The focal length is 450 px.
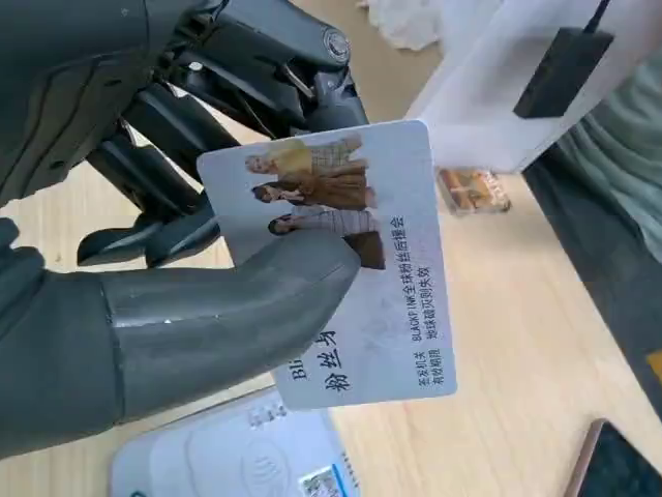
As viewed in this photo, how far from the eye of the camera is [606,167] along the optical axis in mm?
651

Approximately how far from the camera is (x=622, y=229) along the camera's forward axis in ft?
2.166

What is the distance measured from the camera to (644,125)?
60.7 centimetres

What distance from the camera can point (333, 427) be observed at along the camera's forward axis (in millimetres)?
290

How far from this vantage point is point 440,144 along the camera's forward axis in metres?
0.439

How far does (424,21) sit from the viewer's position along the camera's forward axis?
0.606 m

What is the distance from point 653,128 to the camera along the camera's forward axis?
0.603 metres

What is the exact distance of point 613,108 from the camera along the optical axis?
2.059ft
